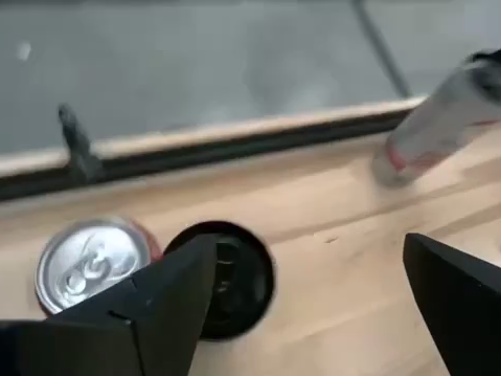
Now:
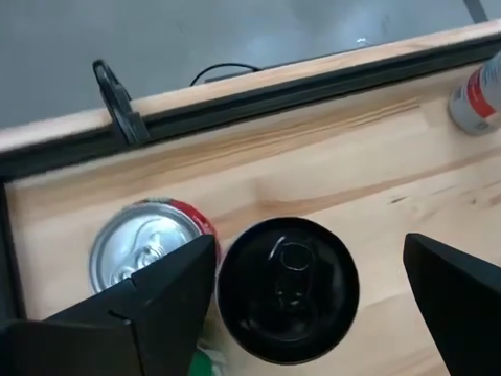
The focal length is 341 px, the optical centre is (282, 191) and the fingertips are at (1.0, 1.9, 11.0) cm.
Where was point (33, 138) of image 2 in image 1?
out of view
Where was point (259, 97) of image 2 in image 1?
[208, 147]
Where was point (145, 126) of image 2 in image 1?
[102, 165]
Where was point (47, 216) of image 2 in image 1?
out of view
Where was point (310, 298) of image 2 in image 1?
[234, 288]
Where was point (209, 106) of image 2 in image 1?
[162, 151]
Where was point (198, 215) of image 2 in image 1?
[147, 233]
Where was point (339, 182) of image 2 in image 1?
[278, 223]
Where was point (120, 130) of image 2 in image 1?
[78, 168]
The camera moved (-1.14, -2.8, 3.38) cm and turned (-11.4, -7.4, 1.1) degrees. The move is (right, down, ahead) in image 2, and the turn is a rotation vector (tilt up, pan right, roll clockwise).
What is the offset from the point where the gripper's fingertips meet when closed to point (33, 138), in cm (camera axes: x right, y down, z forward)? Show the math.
Match in image 1: out of view, so can't triangulate
Estimated depth ≈ 26.8 cm
Right of the camera ≈ -19.8 cm
Down from the camera ≈ -4.2 cm
Offset = (right, down, depth) - fingertips = (-19.8, -4.2, 26.8) - (1.0, 1.9, 11.0) = (-20.8, -6.1, 15.8) cm
Between the fingers? no
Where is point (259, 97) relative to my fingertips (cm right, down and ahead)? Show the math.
Match in image 1: (208, 147)
Lens distortion: small
With the camera's turn undone = (208, 147) rotated by (11.4, 7.4, -1.1) degrees = (249, 78)
Parallax in y = 78 - 97 = -19 px
Pixels from centre = 78 - 191 = -113 px
Depth = (focal length · move down - pixels from centre · move ahead) / parallax = (341 · (-2.8) - (-113) · 3.38) / (-19) = (-954.8 - (-381.94)) / (-19) = -572.86 / (-19) = 30.2 cm
Right of the camera = (x - centre x) · depth / focal length = (259 - 282) · 30.2 / 341 = -2.0 cm
Down from the camera = (y - centre y) · depth / focal length = (97 - 191) · 30.2 / 341 = -8.3 cm
Offset = (right, down, depth) - fingertips = (-2.0, -8.3, 30.2) - (1.0, 1.9, 11.0) = (-3.0, -10.2, 19.2) cm
Between the fingers? no
